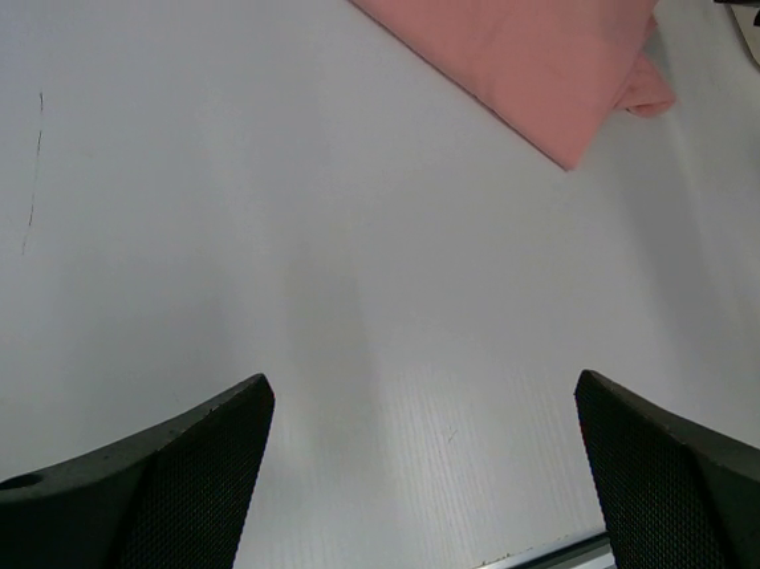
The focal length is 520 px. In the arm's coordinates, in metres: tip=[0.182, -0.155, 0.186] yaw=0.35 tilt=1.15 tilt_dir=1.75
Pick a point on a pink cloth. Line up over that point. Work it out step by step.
Pink cloth: pixel (549, 65)
Going straight down, the gripper lands at: (325, 417)
Error right in the image ≈ 0.170 m
Error up in the image ≈ 0.284 m
Image right, in the arm's axes = (cos(yaw), sin(yaw)) = (cos(0.35), sin(0.35)) = (0.939, 0.343)
Image up, in the arm's axes = (-sin(yaw), cos(yaw)) = (-0.343, 0.939)
Move = error right * image right + error up * image up = 0.170 * (0.939, 0.343) + 0.284 * (-0.343, 0.939) = (0.062, 0.325) m
Goal = tip + move = (0.182, -0.155) + (0.062, 0.325) = (0.244, 0.170) m
Distance to move = sqrt(0.062^2 + 0.325^2) = 0.331 m
Lined up before the move (within 0.02 m)? 0.331 >= 0.02, so no
